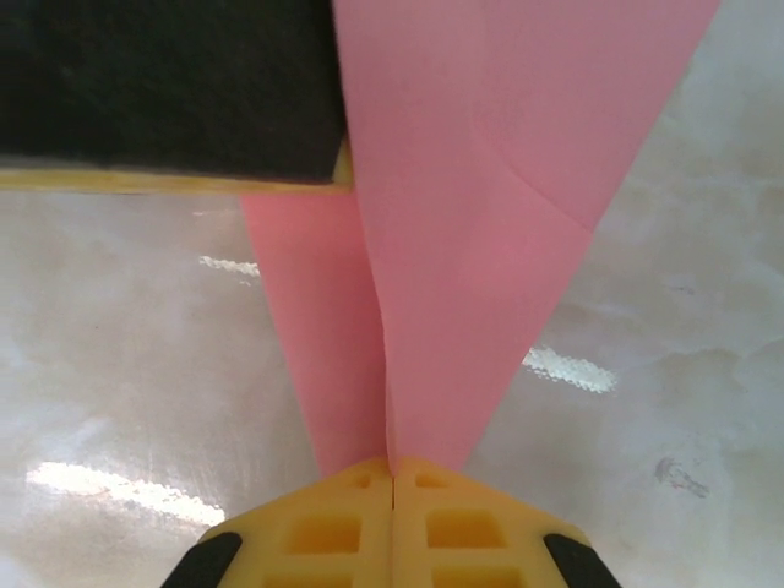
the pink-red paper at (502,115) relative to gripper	Right by 2 cm; up by 6 cm; forward by 4 cm
